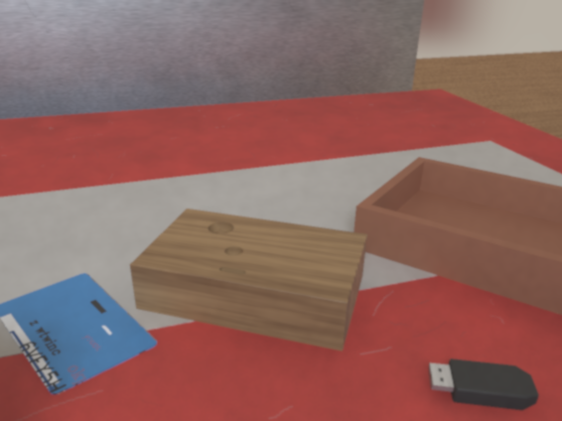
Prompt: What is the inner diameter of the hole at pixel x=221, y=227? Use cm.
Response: 1.5 cm

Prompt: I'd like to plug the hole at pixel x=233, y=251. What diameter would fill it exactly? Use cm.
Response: 1.0 cm

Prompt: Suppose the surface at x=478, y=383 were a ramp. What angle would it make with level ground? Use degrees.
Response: 0°

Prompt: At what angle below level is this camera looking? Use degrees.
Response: 26°

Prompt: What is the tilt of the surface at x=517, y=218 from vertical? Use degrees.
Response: 89°

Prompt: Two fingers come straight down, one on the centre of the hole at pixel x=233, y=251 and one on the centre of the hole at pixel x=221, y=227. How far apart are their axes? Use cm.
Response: 2.8 cm

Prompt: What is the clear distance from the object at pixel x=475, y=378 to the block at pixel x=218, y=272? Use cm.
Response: 4.0 cm

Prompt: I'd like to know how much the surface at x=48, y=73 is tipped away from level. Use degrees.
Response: 90°

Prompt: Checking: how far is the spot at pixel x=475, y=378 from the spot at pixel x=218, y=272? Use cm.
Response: 12.8 cm

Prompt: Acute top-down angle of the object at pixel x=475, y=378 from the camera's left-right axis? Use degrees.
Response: 7°

